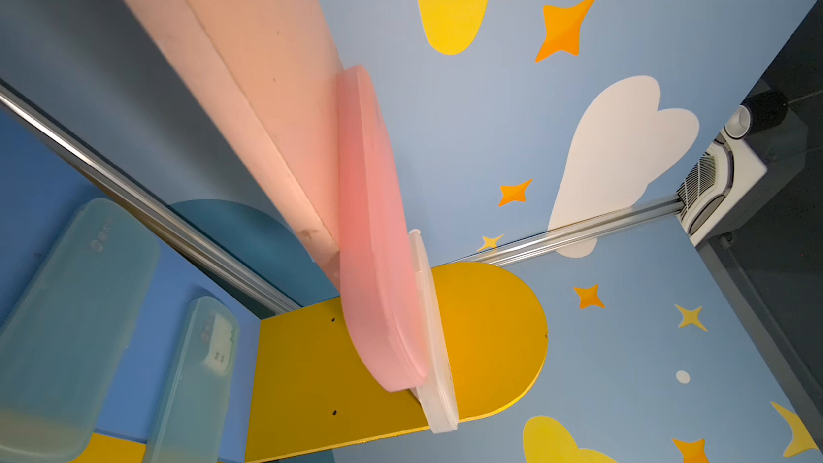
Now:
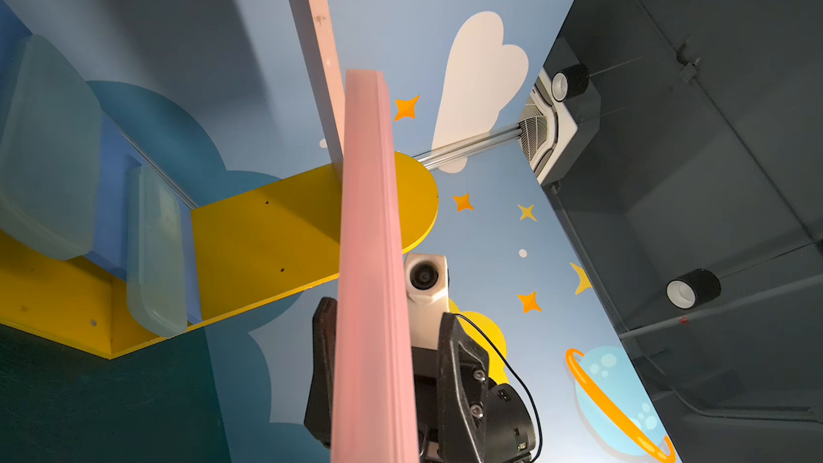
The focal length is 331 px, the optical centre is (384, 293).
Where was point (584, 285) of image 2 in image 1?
[800, 444]
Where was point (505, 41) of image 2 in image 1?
[663, 106]
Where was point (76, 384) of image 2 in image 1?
out of view
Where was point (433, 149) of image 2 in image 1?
[548, 230]
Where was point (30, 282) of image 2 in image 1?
hidden
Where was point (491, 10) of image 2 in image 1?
[643, 73]
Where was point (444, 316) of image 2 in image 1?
moved
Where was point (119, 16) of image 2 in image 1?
[205, 145]
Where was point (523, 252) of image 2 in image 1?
[683, 376]
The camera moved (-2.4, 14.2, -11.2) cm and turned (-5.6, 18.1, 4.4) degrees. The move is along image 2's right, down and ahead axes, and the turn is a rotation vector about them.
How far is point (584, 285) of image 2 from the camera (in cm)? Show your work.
In image 1: (800, 444)
Lens distortion: small, but non-square pixels can throw off triangulation
Depth ≈ 84.3 cm
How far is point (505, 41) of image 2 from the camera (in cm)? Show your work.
In image 1: (663, 106)
Lens distortion: small, but non-square pixels can throw off triangulation
Depth ≈ 66.2 cm
